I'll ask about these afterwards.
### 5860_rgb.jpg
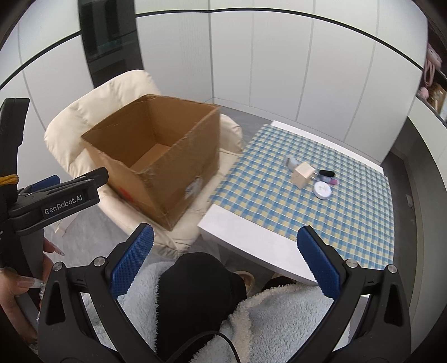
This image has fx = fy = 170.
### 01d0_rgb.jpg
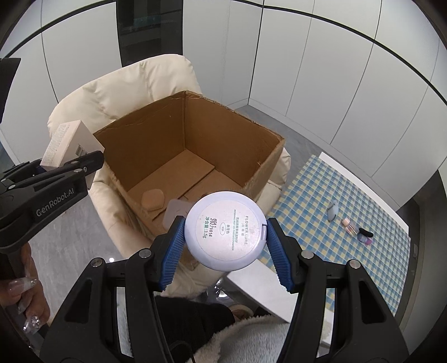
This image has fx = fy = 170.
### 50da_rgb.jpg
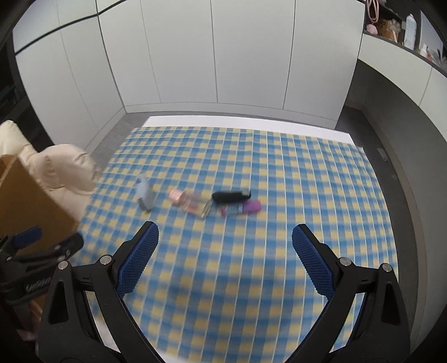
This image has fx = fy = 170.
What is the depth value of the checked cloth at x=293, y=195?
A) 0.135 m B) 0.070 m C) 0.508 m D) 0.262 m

D

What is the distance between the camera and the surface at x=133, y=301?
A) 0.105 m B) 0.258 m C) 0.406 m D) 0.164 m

D

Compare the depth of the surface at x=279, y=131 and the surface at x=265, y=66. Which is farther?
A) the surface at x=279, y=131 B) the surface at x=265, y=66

B

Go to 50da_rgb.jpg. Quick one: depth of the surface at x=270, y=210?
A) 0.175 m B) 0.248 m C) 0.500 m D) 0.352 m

B

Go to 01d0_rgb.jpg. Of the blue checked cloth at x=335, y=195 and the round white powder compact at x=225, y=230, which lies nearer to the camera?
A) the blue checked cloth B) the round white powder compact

B

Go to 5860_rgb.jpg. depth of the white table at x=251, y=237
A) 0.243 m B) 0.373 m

B

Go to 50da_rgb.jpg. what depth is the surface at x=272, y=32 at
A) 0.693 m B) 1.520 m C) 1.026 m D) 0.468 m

A

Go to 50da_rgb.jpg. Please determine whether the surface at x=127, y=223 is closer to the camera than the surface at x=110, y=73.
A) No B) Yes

B

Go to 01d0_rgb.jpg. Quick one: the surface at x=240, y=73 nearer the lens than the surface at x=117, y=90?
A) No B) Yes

A

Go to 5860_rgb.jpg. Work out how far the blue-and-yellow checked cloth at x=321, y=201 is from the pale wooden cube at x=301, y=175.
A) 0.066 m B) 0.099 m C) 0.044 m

B

